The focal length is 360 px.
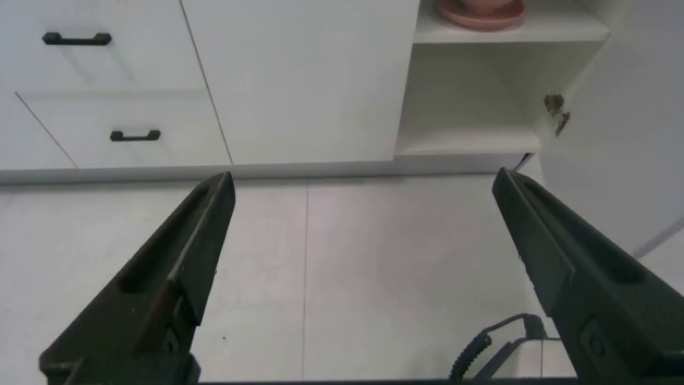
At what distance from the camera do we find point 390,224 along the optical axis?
0.890 metres

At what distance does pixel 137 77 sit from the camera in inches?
26.18

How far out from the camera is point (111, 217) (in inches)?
34.30

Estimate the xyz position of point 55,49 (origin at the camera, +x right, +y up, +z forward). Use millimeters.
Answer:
(-506, 252, 617)

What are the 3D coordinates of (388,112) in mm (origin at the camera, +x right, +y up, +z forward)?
(99, 171, 769)

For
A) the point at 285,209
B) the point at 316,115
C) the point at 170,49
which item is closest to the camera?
the point at 170,49

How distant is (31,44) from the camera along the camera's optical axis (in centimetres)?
60.9

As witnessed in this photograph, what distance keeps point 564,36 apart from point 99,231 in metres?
1.093

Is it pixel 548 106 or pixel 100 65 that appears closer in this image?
pixel 100 65

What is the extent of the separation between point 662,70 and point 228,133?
0.810 m

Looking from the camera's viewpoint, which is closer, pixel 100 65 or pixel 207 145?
pixel 100 65

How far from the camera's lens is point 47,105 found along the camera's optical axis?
27.55 inches

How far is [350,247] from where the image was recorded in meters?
0.843

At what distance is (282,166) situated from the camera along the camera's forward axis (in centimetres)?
92.2

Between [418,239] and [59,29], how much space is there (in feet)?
2.679

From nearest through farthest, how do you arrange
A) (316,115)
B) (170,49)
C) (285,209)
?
(170,49) → (316,115) → (285,209)

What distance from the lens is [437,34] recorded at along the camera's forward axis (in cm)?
64.9

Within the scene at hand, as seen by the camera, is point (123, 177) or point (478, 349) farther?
point (123, 177)

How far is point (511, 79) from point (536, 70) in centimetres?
10.0

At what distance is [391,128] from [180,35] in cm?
45.2

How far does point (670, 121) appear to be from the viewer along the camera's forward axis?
0.582 m

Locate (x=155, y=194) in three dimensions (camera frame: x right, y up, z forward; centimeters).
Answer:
(-49.2, -0.6, 92.2)

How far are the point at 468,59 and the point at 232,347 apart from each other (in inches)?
42.33
